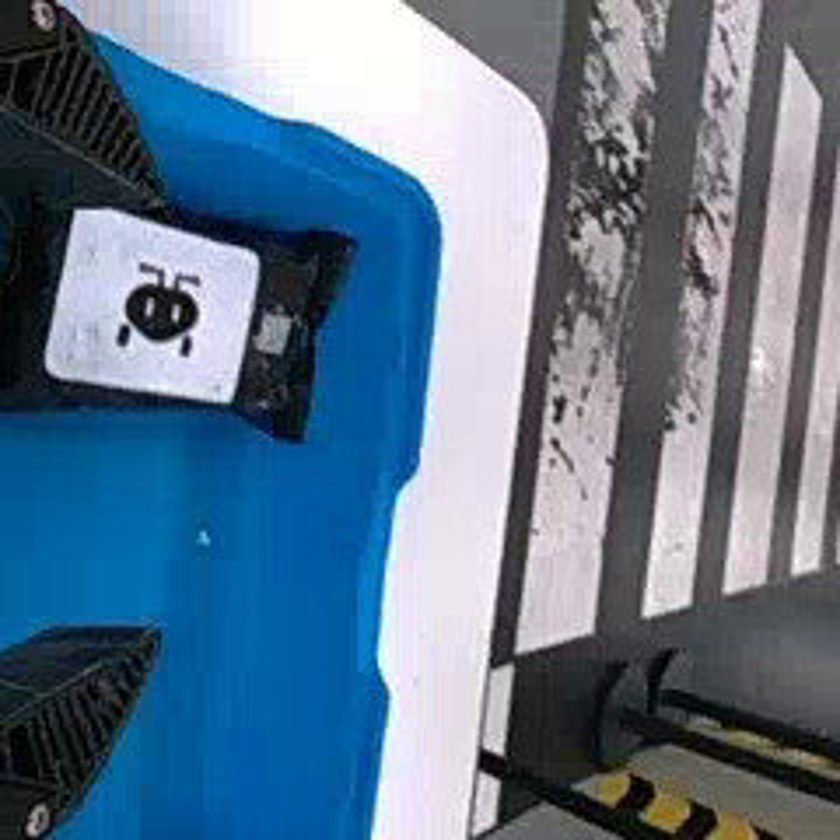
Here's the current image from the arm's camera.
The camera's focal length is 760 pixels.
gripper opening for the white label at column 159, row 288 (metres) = 0.065
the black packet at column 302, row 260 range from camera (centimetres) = 29.9
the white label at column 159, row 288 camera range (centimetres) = 25.0
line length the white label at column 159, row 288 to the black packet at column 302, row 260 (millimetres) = 66
